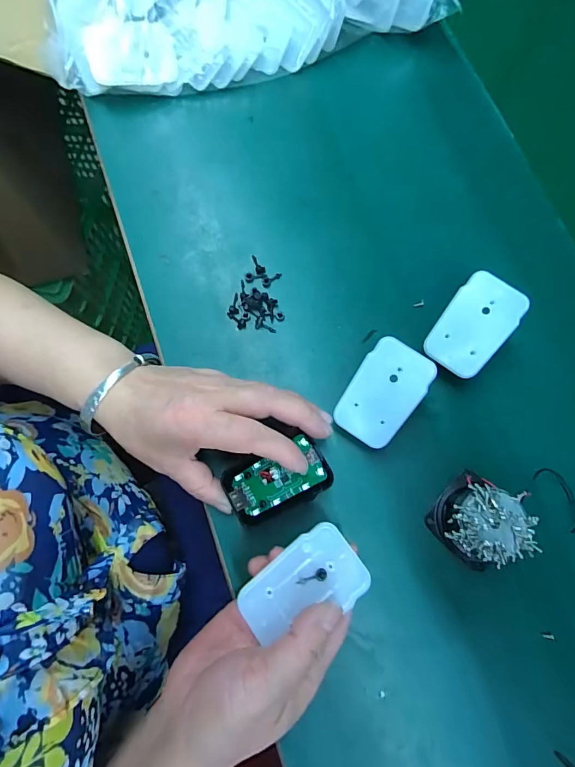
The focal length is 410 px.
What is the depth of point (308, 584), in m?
0.226
